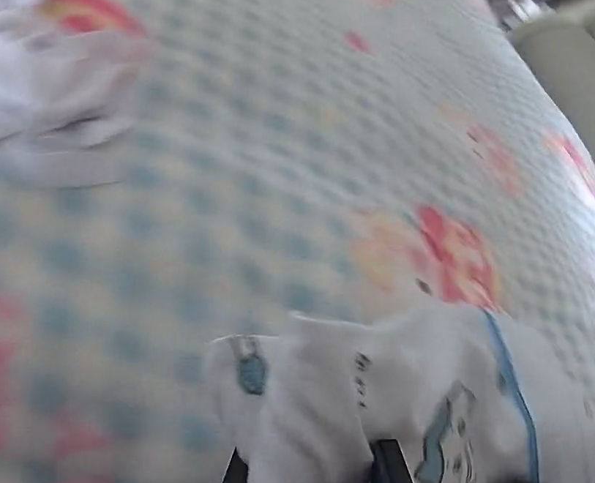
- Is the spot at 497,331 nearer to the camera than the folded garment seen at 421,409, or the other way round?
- It looks like the folded garment seen at 421,409 is nearer.
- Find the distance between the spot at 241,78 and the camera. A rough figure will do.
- Close to 299 millimeters.
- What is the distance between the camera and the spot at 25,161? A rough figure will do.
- Maybe 160 millimeters.
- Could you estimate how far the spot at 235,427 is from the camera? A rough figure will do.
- Around 104 millimeters.
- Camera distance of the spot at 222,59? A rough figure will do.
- Looks like 297 millimeters.
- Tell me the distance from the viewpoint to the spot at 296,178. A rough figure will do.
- The spot at 296,178 sits about 278 millimeters away.
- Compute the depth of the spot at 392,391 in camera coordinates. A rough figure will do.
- It's about 120 millimeters away.
